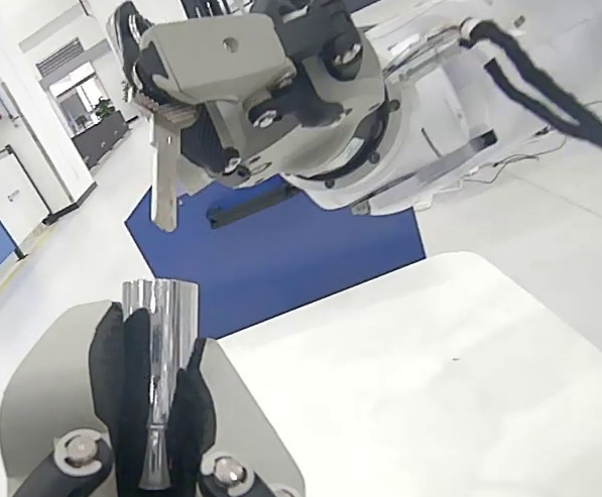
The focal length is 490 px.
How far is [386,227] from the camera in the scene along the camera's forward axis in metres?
0.781

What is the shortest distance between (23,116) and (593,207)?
541.5 cm

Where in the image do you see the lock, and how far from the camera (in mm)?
[154,422], 100 mm

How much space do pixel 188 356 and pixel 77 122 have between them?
800.2 cm

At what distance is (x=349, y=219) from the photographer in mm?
774

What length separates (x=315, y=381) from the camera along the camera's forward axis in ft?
1.935

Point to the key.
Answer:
[165,183]

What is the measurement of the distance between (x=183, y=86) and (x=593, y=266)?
5.874 ft

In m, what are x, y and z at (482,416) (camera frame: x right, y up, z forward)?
(0.163, -0.152, 0.471)

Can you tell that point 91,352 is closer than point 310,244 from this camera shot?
Yes

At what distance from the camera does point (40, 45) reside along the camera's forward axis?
21.859 ft

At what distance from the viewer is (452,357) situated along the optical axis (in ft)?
1.829

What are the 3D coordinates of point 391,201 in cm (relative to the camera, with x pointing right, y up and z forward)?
(5.9, 3.0, 37.0)

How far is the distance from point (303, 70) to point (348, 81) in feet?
0.079

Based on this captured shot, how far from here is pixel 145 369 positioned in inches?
4.11

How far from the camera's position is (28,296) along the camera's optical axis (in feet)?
12.150

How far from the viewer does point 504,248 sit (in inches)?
76.79

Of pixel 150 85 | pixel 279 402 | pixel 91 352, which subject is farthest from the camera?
pixel 279 402

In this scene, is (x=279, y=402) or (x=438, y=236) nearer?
(x=279, y=402)
